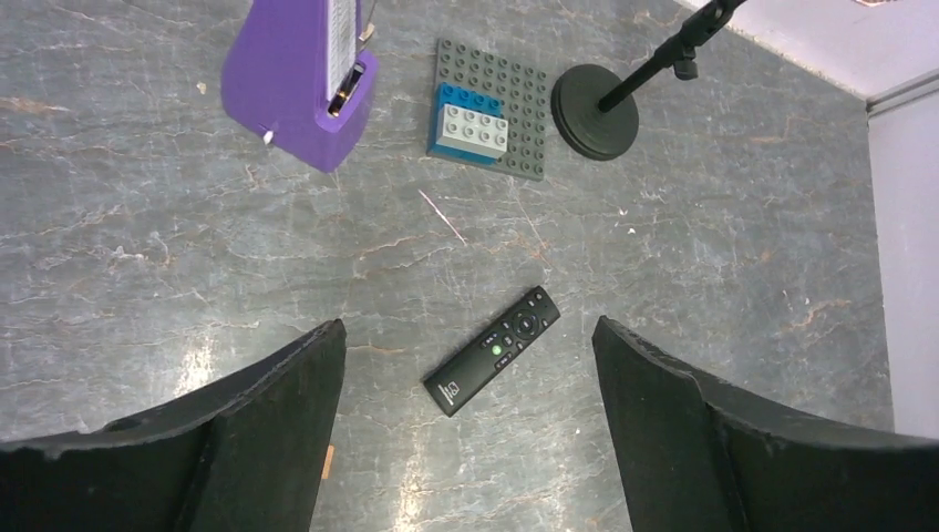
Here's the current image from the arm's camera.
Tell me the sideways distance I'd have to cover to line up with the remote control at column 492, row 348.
17mm right
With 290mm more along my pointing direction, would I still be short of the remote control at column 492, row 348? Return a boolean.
False
